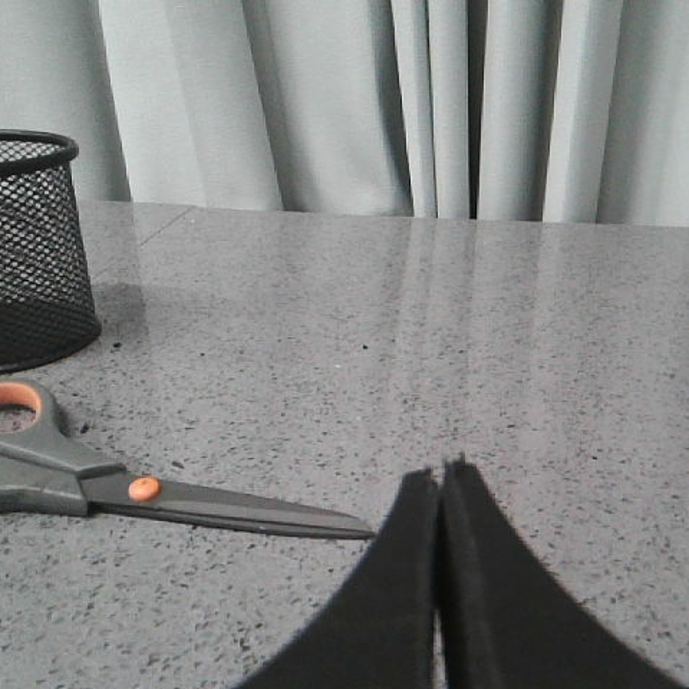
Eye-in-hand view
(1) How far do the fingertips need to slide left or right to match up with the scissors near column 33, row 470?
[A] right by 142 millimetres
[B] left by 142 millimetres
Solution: B
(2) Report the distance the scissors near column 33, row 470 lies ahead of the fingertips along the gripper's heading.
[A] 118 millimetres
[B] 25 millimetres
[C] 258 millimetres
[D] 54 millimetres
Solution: A
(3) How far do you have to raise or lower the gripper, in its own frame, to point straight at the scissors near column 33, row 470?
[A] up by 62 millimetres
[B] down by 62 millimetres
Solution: B
